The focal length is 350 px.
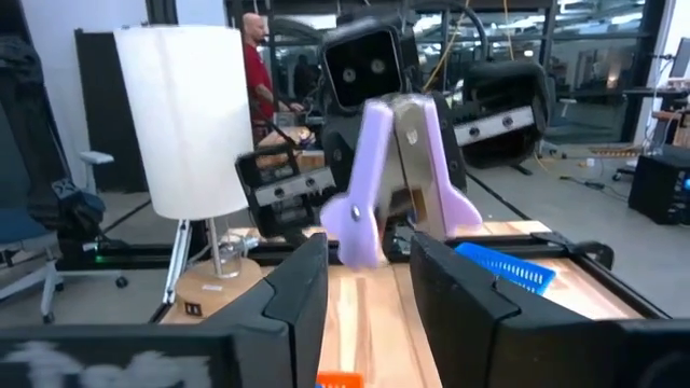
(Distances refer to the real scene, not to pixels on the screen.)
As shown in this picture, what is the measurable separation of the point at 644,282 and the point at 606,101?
3.292 m

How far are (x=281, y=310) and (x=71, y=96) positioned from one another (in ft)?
14.981

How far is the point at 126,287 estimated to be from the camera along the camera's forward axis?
2.072 metres

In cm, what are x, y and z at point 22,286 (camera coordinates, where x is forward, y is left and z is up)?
(193.2, 178.8, -52.1)

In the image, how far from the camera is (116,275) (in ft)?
7.233

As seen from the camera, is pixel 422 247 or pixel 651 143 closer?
pixel 422 247

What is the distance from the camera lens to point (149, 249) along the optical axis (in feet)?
2.314

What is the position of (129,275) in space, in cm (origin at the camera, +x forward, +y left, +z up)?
(220.4, 135.4, -52.5)

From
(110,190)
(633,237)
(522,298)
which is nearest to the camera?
(522,298)

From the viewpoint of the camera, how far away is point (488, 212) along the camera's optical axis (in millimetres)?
3009

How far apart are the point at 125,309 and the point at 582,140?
522.3cm

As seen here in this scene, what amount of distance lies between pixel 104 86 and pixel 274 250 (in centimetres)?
383.1

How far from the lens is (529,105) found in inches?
7.97

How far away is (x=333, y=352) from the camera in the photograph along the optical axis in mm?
461

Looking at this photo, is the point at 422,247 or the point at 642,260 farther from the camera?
the point at 642,260

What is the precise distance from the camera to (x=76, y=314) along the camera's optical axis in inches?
72.50

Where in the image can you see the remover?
(394,177)

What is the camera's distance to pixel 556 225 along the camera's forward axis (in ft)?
9.035
